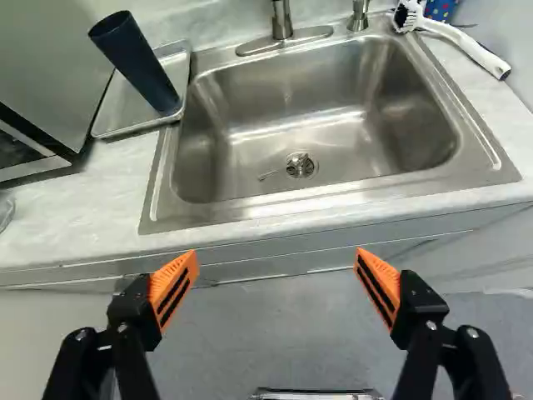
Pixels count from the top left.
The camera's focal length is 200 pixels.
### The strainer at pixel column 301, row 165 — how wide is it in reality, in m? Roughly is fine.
0.08

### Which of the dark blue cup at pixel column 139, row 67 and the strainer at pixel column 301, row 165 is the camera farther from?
strainer

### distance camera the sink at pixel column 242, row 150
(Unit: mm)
663

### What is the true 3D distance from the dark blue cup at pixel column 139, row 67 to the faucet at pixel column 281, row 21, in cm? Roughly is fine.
34

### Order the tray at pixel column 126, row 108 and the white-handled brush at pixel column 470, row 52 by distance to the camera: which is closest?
white-handled brush

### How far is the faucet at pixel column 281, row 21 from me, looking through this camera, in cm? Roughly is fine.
47

